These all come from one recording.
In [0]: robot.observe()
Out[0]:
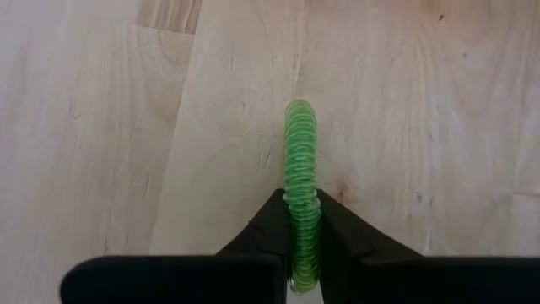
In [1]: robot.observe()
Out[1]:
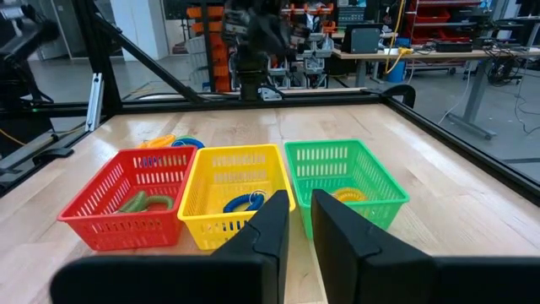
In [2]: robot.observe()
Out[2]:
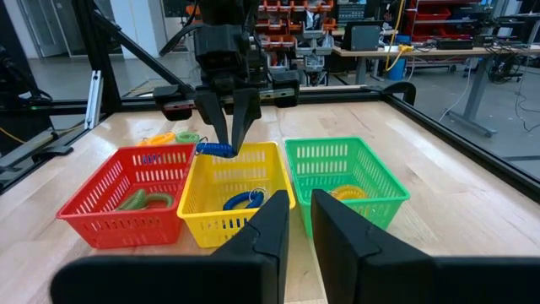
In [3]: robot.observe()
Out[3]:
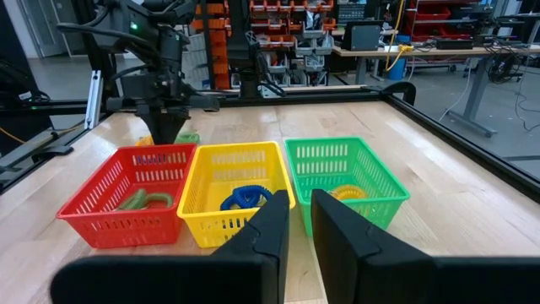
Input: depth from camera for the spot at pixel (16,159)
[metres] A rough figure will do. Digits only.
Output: 2.18
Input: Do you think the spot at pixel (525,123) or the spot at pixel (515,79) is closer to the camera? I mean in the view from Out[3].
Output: spot at pixel (525,123)
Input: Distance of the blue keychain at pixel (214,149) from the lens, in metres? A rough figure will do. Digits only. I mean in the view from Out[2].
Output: 0.31
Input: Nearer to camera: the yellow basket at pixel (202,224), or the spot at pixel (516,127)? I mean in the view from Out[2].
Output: yellow basket at pixel (202,224)
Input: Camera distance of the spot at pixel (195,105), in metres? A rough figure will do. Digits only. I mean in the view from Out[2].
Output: 0.33
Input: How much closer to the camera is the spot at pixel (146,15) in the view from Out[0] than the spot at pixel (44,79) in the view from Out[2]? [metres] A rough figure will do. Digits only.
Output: 3.45
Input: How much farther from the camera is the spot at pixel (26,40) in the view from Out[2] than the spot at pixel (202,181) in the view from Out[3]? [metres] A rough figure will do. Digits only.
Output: 3.84
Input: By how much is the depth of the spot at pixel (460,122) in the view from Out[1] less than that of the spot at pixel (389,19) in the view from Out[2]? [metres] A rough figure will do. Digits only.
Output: 0.73
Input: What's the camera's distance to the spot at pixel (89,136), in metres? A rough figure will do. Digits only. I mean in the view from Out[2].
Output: 0.56
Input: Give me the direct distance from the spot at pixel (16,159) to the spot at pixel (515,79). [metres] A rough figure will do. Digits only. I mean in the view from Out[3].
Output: 5.82
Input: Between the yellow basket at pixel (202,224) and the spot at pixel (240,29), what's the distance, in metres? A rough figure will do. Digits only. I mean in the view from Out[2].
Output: 0.21
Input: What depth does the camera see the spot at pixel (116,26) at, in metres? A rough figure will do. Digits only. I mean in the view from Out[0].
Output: 0.10
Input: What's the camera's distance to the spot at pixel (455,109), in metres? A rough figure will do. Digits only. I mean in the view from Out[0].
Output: 0.10
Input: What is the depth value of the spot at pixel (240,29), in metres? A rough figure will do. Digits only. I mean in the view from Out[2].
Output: 0.30
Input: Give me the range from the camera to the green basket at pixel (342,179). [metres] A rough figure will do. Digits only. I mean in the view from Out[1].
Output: 0.40
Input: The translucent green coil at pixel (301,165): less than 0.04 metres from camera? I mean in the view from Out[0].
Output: No.
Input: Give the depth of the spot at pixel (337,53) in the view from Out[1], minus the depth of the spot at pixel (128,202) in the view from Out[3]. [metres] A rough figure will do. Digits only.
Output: 1.81
